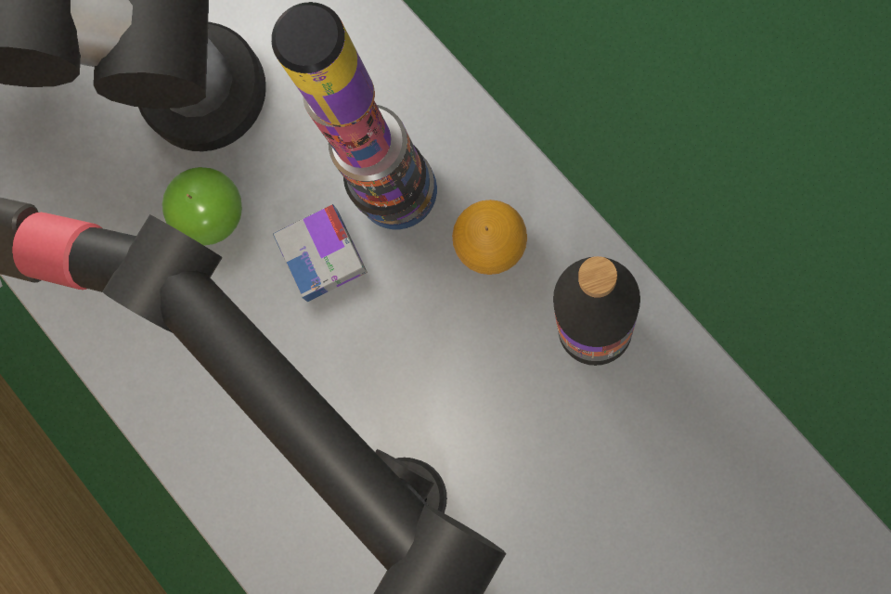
In this picture, how far from the camera is the can located at <323, 63>? Round it. Use a full sentence.
The camera is separated from the can located at <323, 63> by 0.9 meters.
Need the closer of the bottle located at <596, 309> and the box located at <319, 252> to the camera. Use a full sentence.
Checking the bottle located at <596, 309> against the box located at <319, 252>, the one with less depth is the bottle.
Camera distance of the point at <413, 273>? Round it. Use a full sentence.
From the lens, the point at <413, 273> is about 1.3 meters away.
